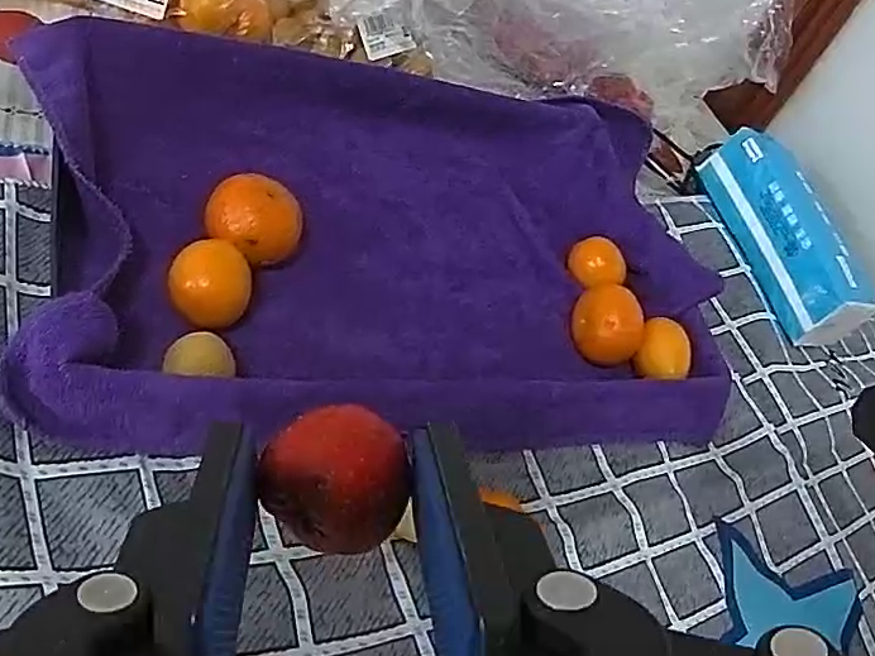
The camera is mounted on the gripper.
**Question:** A list sorted from nearest to farthest from the camera puts the small orange @ (608, 325) before the small red fruit @ (334, 473). Is that order wrong or correct?
**Answer:** wrong

**Question:** A list of the two items meant to run from left to right was accidentally written right to left. Which item heads that mistaken list, the small orange @ (608, 325) or the small red fruit @ (334, 473)?
**Answer:** the small orange

**Question:** Suppose a coordinate system puts the small red fruit @ (334, 473) at a lower x than the small orange @ (608, 325). Toward which image side, left or right, does x increase?
**Answer:** right

